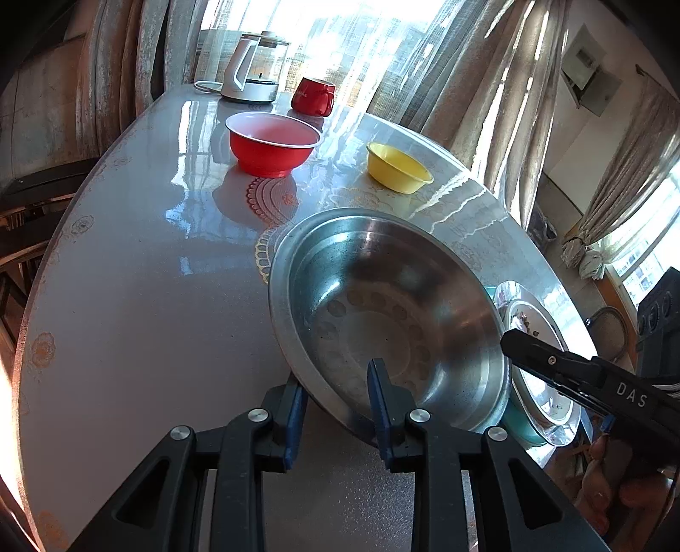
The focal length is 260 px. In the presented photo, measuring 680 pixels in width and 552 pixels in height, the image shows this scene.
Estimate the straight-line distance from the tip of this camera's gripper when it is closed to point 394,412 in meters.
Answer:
0.053

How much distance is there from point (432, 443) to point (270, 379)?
0.108 m

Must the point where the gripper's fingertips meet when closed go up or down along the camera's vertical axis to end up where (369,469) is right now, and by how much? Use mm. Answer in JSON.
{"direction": "down", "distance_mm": 71}

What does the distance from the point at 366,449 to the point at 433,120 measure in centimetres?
124.0

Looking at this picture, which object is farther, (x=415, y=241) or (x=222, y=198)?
(x=222, y=198)

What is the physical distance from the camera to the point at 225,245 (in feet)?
0.626

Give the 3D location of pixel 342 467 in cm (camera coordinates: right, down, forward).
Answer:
(0.3, 10.0, 13.0)

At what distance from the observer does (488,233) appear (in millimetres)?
441

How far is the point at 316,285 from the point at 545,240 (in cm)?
236.4

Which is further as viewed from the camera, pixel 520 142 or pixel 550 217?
pixel 550 217

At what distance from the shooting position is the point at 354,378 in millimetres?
160

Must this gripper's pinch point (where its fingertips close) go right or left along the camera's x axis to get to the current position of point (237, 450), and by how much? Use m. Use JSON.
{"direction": "left", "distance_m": 0.028}

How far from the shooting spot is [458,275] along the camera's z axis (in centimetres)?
19.8

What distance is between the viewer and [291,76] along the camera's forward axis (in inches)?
29.54

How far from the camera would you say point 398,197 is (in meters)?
0.359

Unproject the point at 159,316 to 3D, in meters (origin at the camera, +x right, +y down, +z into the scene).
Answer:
(-0.114, 0.013, 0.139)

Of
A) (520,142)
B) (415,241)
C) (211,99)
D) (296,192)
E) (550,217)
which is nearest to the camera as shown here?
(415,241)

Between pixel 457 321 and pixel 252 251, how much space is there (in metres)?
0.174

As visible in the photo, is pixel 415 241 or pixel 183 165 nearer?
pixel 415 241

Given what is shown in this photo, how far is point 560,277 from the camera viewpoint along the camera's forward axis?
1626 mm

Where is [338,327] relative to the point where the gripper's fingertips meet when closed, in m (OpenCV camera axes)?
(0.001, -0.013, 0.049)

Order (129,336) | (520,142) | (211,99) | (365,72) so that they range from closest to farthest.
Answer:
(129,336)
(211,99)
(365,72)
(520,142)

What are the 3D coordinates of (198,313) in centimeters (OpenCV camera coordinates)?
(-9.0, 1.1, 15.2)

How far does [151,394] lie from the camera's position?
112mm

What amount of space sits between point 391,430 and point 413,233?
0.152 metres

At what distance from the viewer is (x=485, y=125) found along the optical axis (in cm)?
80.4

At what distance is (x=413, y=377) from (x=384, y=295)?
0.067m
